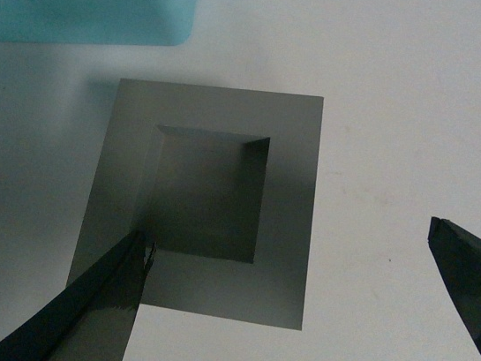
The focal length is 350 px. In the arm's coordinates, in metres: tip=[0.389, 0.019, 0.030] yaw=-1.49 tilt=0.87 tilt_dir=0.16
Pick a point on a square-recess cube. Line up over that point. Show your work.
Square-recess cube: at (294, 201)
Spot straight below the gripper: (273, 242)
Gap right in the image ≈ 0.008 m
Gap up in the image ≈ 0.014 m
Image right, in the arm's axes = (cos(yaw), sin(yaw)) = (cos(-1.49), sin(-1.49)) = (0.081, -0.997)
Image up, in the arm's axes = (-sin(yaw), cos(yaw)) = (0.997, 0.081)
Move = gap right × image right + gap up × image up = 0.008 × (0.081, -0.997) + 0.014 × (0.997, 0.081) = (0.015, -0.007) m
Target = tip + move = (0.389, 0.019) + (0.015, -0.007) = (0.404, 0.012) m
Length of the move = √(0.015² + (-0.007)²) = 0.017 m
Lined up before moving (within 0.02 m)? 0.017 < 0.02, so yes
